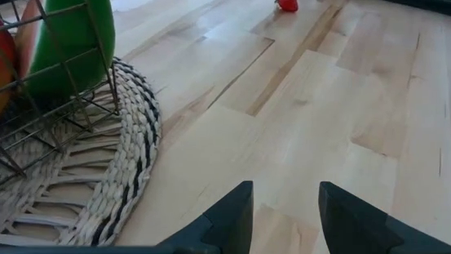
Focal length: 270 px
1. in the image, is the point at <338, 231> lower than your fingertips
Yes.
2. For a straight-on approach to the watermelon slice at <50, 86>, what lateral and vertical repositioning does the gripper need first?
Left: 15.2cm and up: 3.4cm.
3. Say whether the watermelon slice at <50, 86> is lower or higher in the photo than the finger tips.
Higher.
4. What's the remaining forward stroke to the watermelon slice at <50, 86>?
7.9cm.
